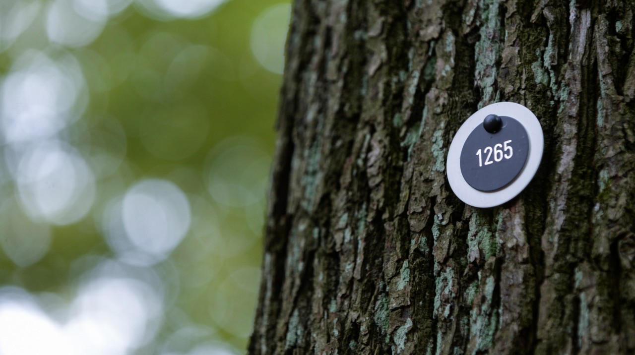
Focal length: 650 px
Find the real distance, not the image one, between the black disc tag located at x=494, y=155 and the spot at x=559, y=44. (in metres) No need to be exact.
0.06 m
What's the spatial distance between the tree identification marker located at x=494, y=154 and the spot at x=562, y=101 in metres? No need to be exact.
0.03 m
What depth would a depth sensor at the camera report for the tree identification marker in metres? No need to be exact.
0.25 m
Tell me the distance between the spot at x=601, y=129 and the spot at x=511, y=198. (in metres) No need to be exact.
0.04 m
